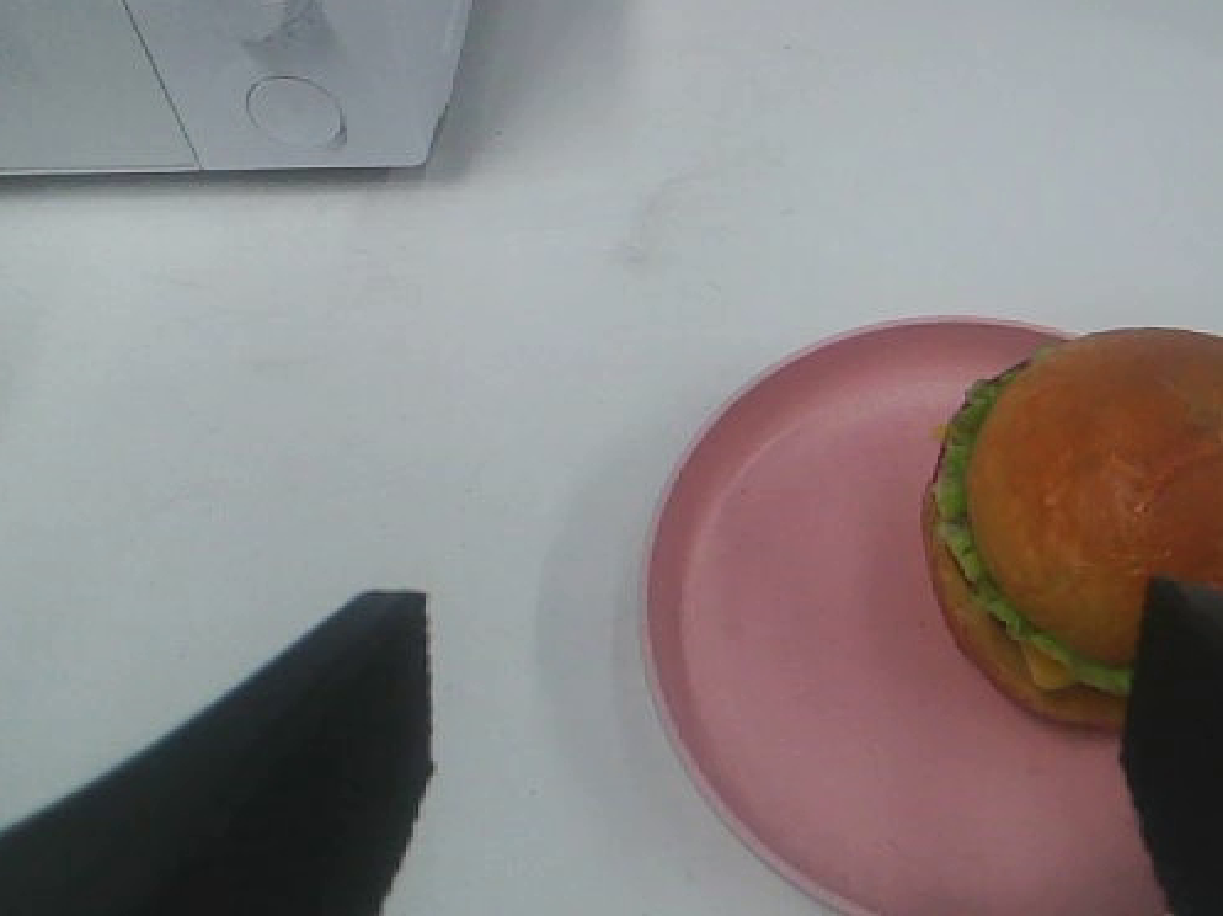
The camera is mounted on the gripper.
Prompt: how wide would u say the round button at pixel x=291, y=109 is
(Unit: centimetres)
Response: 3.6 cm

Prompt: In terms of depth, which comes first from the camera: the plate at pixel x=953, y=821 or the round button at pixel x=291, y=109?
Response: The plate

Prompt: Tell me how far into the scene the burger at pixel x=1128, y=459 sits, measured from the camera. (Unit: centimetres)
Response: 31.3 cm

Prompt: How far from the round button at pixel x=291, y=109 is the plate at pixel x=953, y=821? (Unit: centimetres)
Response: 35.8 cm

